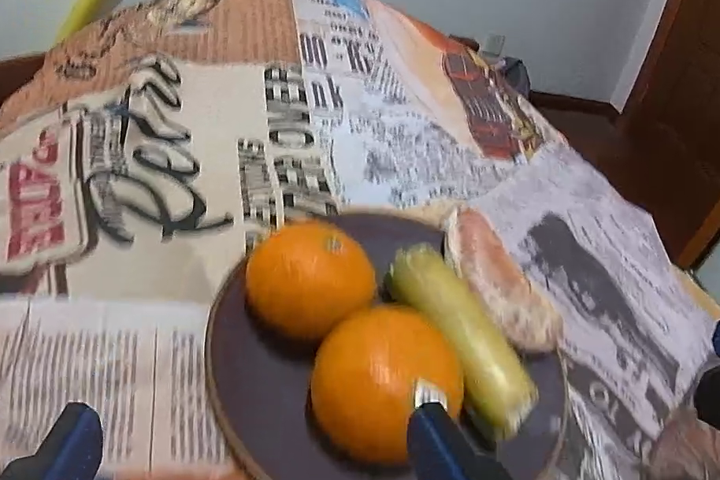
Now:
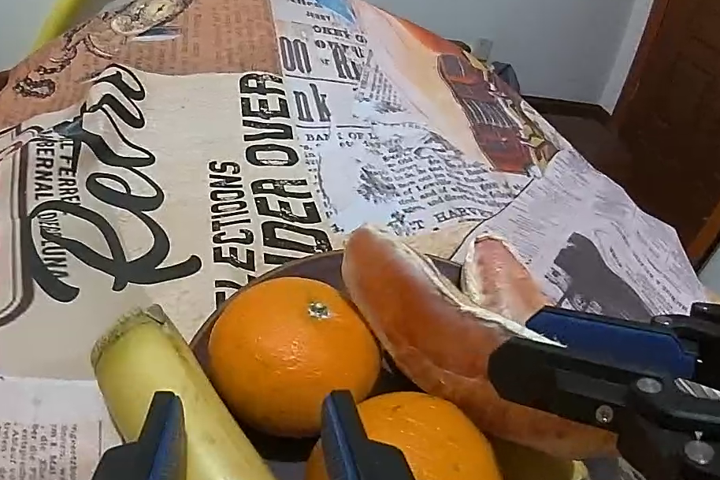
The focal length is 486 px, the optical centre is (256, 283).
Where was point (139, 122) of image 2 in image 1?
[177, 105]
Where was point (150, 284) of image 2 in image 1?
[192, 236]
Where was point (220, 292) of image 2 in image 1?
[249, 244]
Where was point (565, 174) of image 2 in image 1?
[550, 163]
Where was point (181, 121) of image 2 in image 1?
[213, 105]
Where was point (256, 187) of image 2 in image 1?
[278, 163]
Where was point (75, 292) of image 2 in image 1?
[131, 239]
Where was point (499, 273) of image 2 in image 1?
[475, 239]
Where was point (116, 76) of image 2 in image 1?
[156, 65]
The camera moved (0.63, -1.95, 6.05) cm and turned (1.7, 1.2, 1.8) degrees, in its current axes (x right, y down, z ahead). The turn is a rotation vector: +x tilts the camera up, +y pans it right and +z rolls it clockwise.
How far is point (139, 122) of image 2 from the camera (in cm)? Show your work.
In image 1: (177, 105)
Lens distortion: too large to triangulate
Depth ~ 37.5 cm
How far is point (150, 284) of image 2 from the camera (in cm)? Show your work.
In image 1: (192, 236)
Lens distortion: small
Without the rotation = (192, 236) rotated by (-1.7, -1.2, -1.8) degrees = (181, 253)
Disparity in x = 181 - 150 = 31 px
Pixels from centre = 181 - 256 = -75 px
Depth = (focal length * move right - pixels from centre * move ahead) / disparity = (486 * 0.63 - (-75) * 6.05) / 31 = (306.18 - (-453.75)) / 31 = 759.93 / 31 = 24.5 cm
